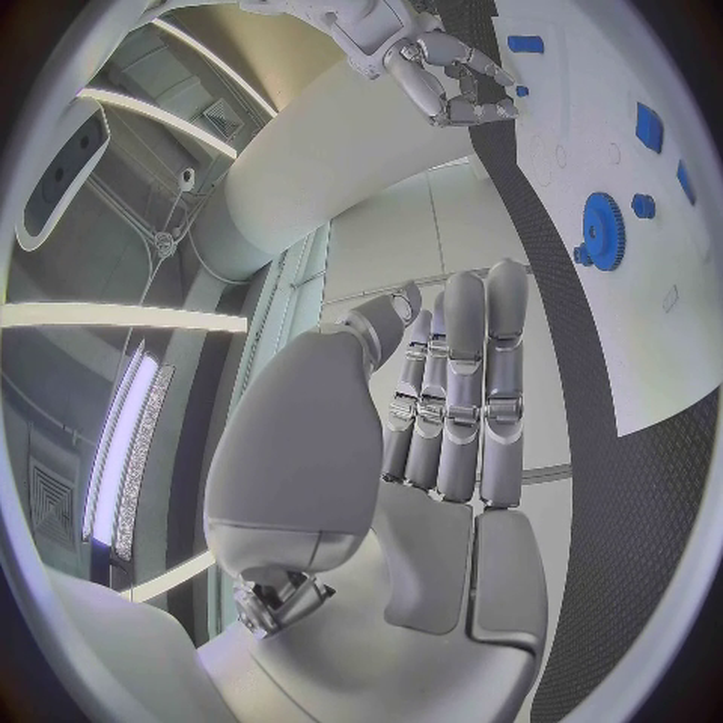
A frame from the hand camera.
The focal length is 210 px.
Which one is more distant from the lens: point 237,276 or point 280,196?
point 237,276
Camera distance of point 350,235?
160 centimeters
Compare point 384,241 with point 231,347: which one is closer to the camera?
point 384,241
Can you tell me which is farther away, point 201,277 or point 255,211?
point 201,277
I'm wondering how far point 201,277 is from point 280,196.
99 centimeters
